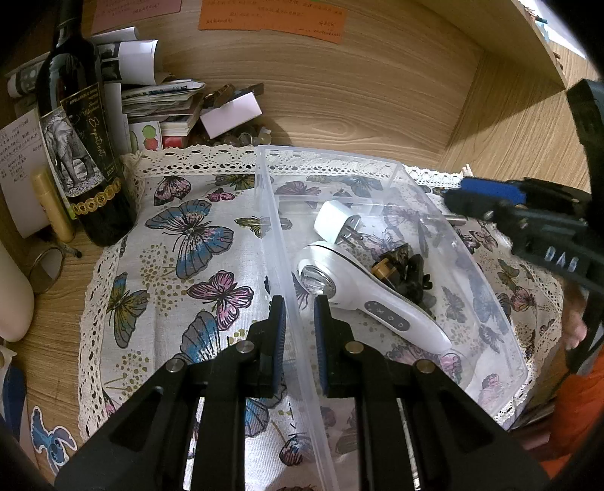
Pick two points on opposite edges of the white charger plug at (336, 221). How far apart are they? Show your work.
Actual size: about 3.9 cm
Edges: (335, 199), (338, 240)
Size in the image = sqrt((338 - 335)^2 + (240 - 199)^2) = 41 px
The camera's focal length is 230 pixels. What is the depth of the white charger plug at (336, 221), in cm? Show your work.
Distance from the camera = focal length * actual size / size in the image = 230 * 3.9 / 41 = 21.9 cm
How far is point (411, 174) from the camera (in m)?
0.37
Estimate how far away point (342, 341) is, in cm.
8.3
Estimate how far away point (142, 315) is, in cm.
14.5
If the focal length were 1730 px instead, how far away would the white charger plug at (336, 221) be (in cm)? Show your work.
Distance from the camera = focal length * actual size / size in the image = 1730 * 3.9 / 41 = 164.6 cm
